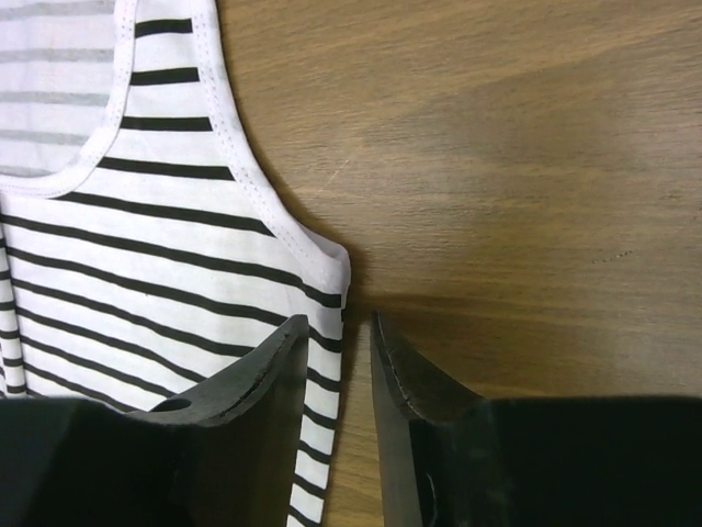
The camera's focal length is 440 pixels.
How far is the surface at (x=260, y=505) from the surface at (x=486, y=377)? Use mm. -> approximately 93 mm
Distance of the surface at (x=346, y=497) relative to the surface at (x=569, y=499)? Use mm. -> approximately 179 mm
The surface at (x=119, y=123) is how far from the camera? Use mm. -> approximately 186 mm
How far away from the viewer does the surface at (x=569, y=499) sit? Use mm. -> approximately 29 mm
